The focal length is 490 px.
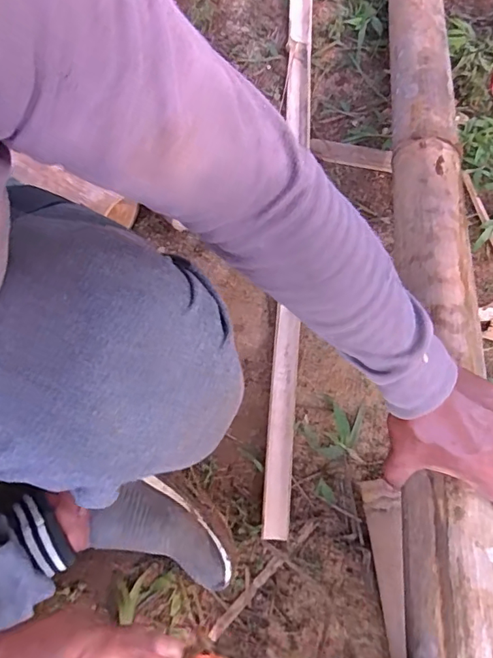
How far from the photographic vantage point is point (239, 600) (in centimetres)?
58.8

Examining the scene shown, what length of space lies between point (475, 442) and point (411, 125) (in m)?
0.40

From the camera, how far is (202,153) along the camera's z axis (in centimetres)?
24.0

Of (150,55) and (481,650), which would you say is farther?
(481,650)

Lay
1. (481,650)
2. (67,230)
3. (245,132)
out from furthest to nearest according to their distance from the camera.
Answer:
(481,650) → (67,230) → (245,132)

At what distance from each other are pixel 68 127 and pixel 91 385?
0.12 m

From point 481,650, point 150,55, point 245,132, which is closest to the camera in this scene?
point 150,55

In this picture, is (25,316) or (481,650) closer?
(25,316)

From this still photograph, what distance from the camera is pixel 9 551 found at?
49.7 cm

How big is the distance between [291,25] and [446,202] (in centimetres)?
51.8

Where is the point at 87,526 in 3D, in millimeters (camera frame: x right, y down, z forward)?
(-160, 195, 544)

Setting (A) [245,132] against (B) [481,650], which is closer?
(A) [245,132]

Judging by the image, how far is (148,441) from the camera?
25.2 cm

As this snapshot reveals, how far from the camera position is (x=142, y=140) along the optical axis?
0.22 m

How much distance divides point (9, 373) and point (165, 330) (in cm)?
8.2

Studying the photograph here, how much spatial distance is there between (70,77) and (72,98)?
0.39 inches

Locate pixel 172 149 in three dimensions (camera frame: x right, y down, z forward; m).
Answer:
(-0.035, -0.089, 0.227)

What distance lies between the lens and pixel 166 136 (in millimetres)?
220

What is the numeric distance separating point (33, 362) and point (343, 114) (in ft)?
2.27

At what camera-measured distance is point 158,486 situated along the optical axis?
1.783ft

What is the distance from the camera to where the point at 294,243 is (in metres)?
0.32

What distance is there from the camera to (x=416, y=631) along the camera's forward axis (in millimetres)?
411

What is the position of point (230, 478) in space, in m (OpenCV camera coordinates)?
(-0.016, 0.175, 0.629)
